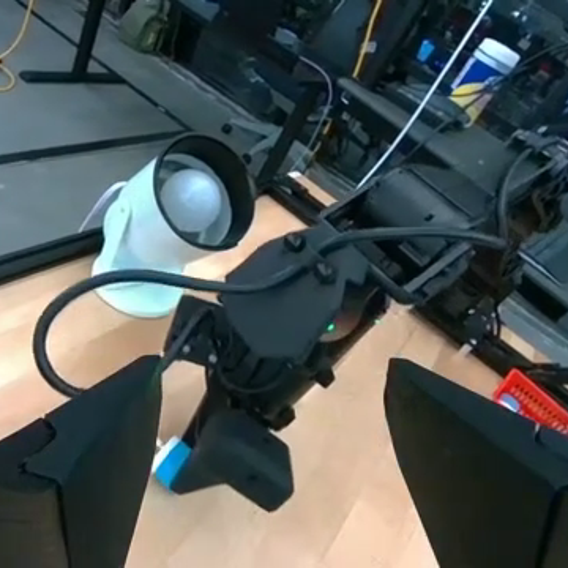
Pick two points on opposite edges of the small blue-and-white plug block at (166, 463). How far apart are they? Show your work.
Physical size ~ 3.6 cm
Opposite edges: (158, 478), (180, 439)
Size in pixels = sqrt((180 - 158)**2 + (478 - 439)**2) = 45 px
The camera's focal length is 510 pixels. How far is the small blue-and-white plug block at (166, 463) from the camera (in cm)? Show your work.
Distance from the camera = focal length * physical size / size in pixels = 510 * 3.6 / 45 = 40.8 cm
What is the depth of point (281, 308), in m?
0.281
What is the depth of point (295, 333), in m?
0.276
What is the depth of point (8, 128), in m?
2.381
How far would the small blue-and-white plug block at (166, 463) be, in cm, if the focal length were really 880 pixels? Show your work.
Distance from the camera = focal length * physical size / size in pixels = 880 * 3.6 / 45 = 70.4 cm
